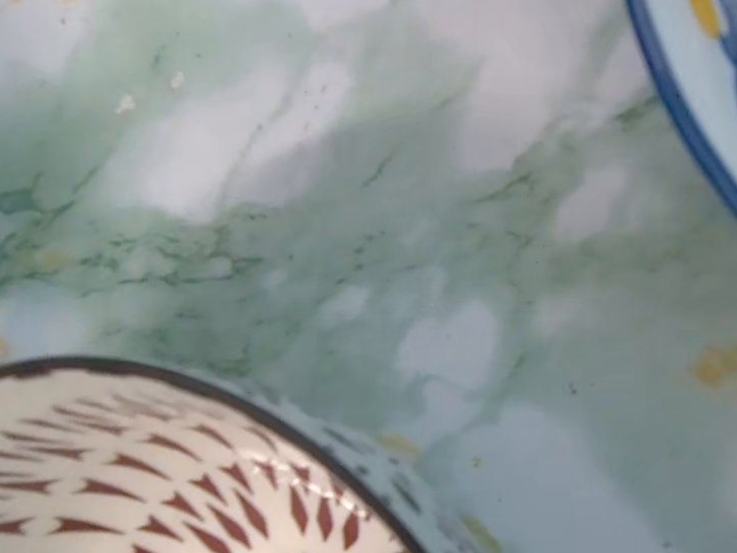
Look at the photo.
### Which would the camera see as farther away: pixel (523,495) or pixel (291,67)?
Pixel (291,67)

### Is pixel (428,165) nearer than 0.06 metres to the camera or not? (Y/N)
N

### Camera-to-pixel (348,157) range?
~0.144 metres

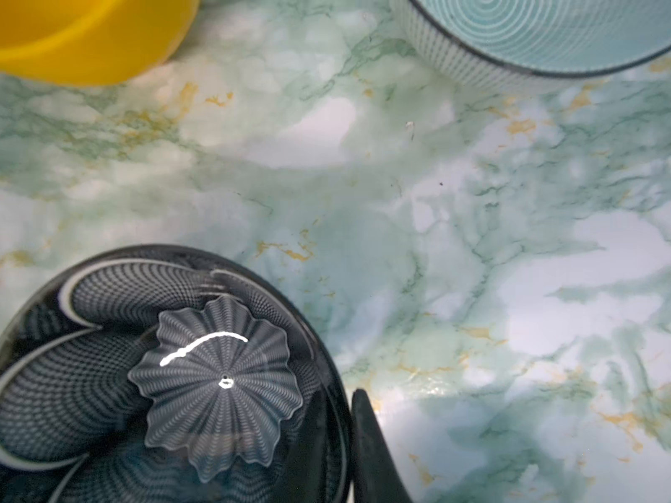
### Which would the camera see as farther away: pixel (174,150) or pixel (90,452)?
Pixel (174,150)

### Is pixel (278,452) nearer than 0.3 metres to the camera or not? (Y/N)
Y

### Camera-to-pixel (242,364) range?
~0.116 metres

